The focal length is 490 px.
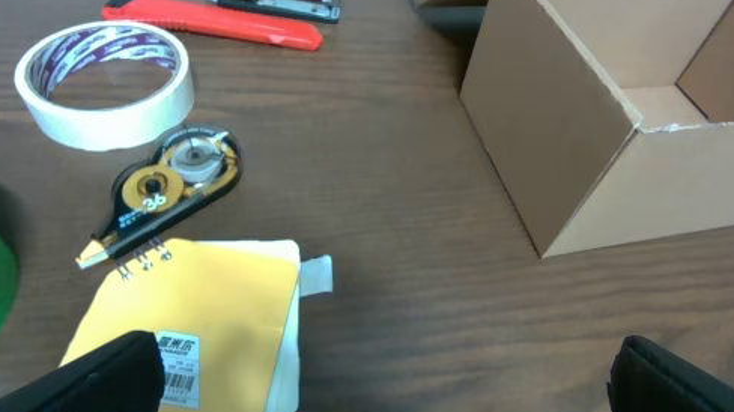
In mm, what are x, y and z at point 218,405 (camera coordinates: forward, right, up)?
(185, -55, -74)

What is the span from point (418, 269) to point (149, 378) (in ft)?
0.550

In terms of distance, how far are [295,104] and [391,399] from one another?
196 millimetres

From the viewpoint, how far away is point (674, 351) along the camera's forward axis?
0.768 ft

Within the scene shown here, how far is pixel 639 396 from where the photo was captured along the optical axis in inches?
3.31

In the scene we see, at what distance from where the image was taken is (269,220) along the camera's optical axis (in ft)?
0.854

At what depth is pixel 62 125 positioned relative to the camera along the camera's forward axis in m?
0.265

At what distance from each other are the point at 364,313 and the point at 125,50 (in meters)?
0.238

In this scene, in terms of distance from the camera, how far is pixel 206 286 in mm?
216

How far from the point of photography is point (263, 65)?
0.345 meters

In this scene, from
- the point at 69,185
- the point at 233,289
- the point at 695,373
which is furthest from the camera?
the point at 69,185

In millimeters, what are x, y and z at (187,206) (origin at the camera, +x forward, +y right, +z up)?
(254, -92, 0)

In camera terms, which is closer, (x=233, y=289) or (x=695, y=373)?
(x=695, y=373)

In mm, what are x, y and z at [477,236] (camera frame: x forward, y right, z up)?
(268, 61, -17)

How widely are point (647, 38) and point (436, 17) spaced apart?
16.6 cm

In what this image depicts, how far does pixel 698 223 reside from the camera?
28.0 centimetres

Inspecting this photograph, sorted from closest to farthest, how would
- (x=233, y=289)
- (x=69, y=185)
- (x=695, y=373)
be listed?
(x=695, y=373) → (x=233, y=289) → (x=69, y=185)

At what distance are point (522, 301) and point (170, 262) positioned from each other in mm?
169

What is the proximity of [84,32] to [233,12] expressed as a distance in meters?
0.095

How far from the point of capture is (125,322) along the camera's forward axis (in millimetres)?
206

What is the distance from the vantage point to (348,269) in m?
0.246

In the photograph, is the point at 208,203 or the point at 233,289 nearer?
the point at 233,289
